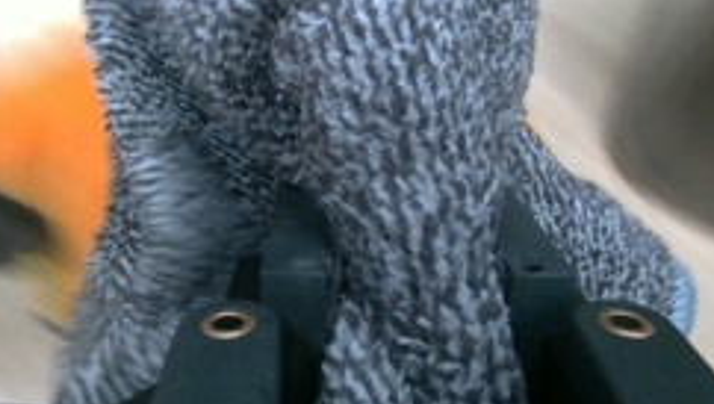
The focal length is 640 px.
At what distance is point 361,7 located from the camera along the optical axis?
0.259 ft

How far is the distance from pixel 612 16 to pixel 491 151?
0.737ft

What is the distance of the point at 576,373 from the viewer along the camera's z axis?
0.068m

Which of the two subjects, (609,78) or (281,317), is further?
(609,78)

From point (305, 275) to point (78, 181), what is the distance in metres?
0.071

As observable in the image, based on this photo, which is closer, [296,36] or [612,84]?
[296,36]

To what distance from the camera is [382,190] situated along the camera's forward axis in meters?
0.076

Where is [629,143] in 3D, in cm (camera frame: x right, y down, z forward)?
(10.3, -2.3, 24.6)

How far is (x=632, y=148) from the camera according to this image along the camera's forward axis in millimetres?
245

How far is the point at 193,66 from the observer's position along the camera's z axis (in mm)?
88

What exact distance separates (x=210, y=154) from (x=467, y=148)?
0.039 meters

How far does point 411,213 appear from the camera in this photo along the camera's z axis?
7.6 centimetres

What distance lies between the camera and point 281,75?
82 millimetres

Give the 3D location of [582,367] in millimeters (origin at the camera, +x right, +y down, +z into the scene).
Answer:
(23, 17, 67)

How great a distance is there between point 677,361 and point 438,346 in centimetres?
2.4

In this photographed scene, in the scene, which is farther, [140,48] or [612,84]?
[612,84]

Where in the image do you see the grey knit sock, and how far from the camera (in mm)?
(328,33), 78 mm

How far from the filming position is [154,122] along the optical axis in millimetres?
95
